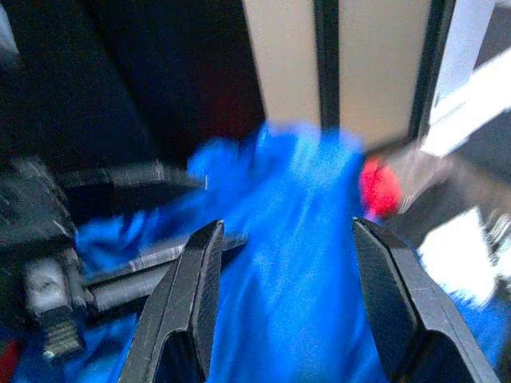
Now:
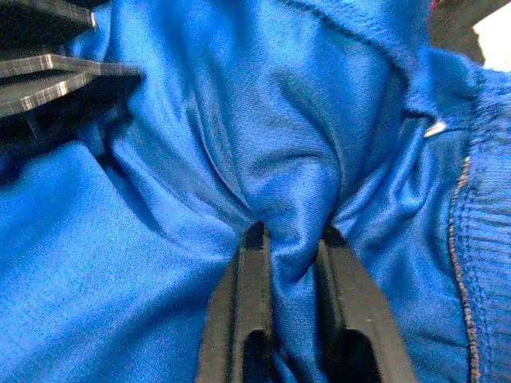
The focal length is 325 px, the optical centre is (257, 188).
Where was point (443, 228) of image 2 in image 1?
out of view
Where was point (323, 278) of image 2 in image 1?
on the gripper
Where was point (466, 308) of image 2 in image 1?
out of view
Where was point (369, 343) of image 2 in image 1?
on the gripper
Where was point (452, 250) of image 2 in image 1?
out of view
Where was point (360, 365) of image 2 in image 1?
on the gripper
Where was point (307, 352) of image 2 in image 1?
out of view
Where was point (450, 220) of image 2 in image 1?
out of view
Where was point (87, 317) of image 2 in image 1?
out of view
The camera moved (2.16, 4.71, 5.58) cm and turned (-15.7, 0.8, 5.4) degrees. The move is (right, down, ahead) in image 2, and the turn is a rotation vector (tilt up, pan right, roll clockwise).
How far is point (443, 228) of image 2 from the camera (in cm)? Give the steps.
In image 1: out of view, so can't triangulate
Estimated depth ≈ 10.3 cm
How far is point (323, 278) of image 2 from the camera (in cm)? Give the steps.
In image 1: it moves with the camera, so can't triangulate
Estimated depth ≈ 7.8 cm
